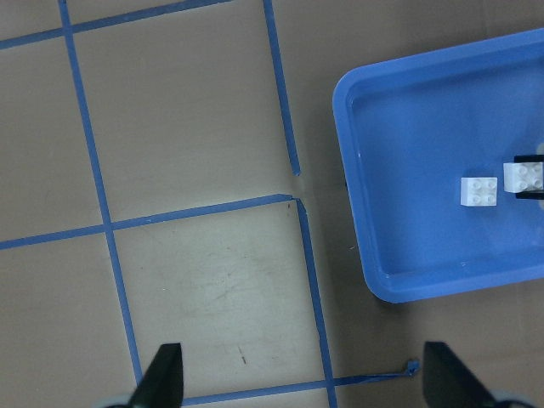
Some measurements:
Query: How far must I push the gripper forward so the fingertips line up with the blue tray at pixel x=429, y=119?
Result: 12 inches
Query: Give me the side offset to the blue tray, measured from the fingertips.
Result: right: 6 inches
Query: up/down in my cam frame to face the blue tray
Result: up
